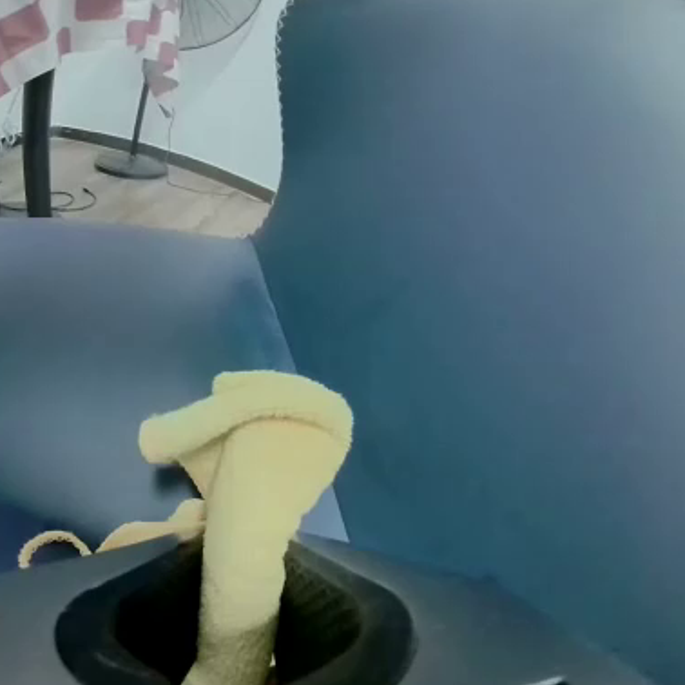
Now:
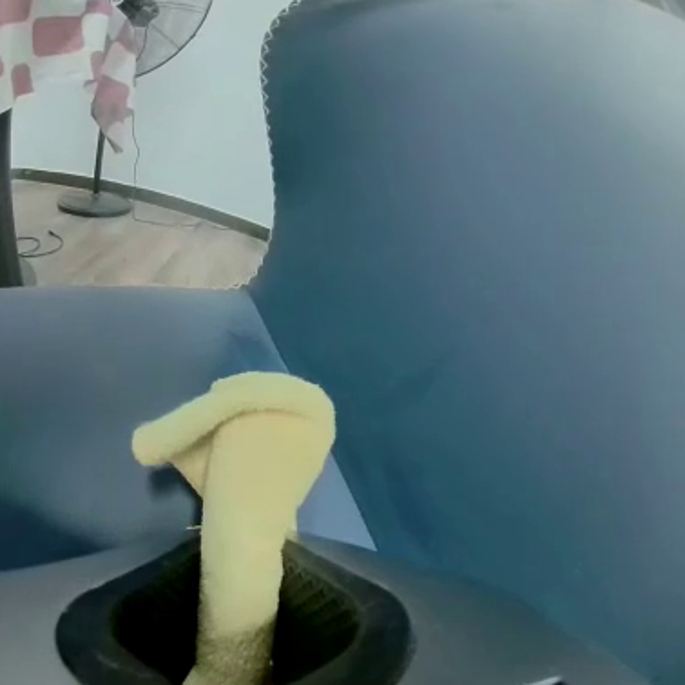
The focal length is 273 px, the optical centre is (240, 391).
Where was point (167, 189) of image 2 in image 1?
[204, 157]
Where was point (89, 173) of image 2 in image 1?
[128, 135]
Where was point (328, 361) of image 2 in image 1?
[309, 302]
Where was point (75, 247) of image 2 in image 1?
[107, 204]
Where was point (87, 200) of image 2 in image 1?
[124, 161]
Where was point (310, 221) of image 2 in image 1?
[308, 180]
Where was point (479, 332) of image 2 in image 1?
[427, 264]
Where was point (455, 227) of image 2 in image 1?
[416, 177]
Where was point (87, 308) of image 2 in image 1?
[107, 243]
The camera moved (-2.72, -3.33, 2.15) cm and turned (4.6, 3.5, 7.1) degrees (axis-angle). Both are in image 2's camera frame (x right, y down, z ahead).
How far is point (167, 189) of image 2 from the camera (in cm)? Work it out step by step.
In image 1: (204, 157)
Lens distortion: too large to triangulate
Depth ≈ 142.9 cm
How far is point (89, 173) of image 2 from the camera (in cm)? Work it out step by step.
In image 1: (128, 135)
Lens distortion: too large to triangulate
Depth ≈ 135.7 cm
